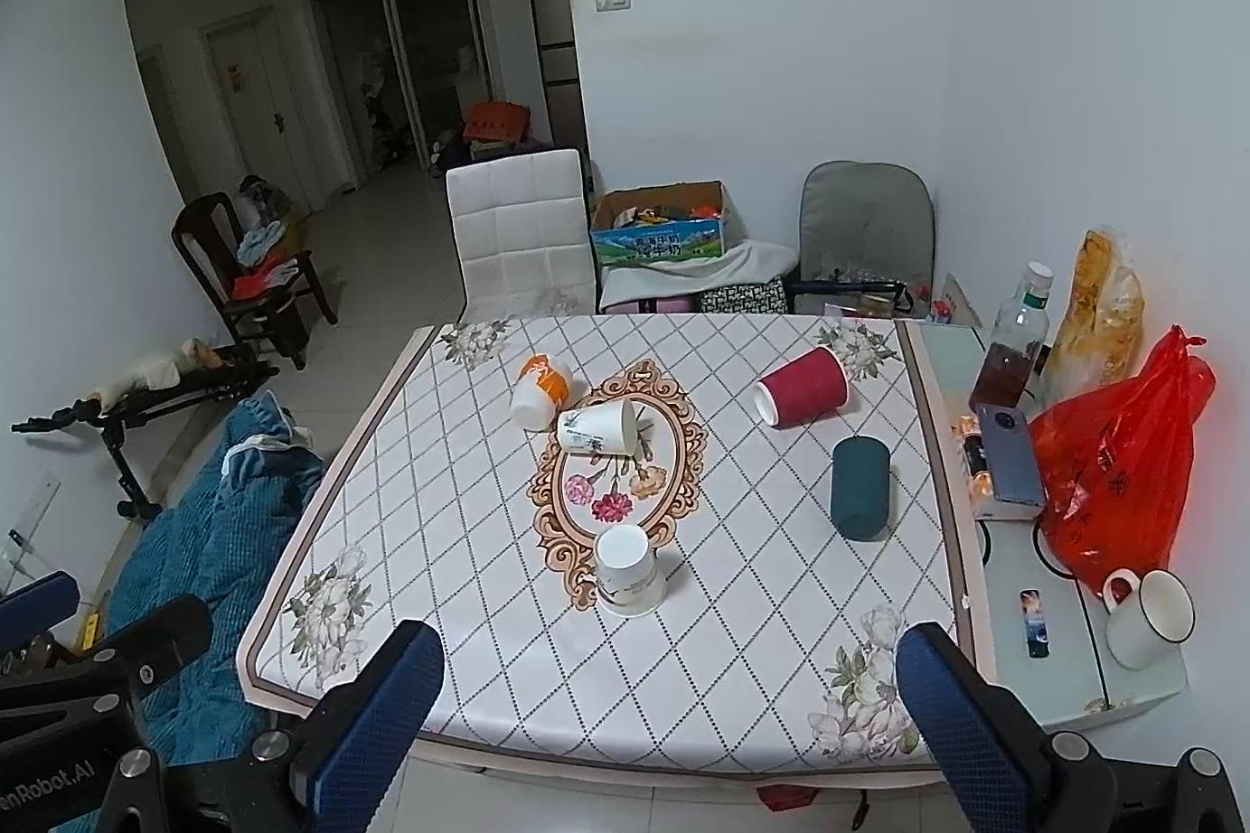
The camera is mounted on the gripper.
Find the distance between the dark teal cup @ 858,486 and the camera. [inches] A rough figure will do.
about 23 inches
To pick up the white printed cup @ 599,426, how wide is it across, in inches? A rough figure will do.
about 3 inches
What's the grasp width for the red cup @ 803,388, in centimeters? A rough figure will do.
about 9 centimeters
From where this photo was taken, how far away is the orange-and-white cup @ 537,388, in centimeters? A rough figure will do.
about 71 centimeters
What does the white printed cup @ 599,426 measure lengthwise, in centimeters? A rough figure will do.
about 10 centimeters
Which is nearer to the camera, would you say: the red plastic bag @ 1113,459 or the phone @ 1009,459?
the red plastic bag
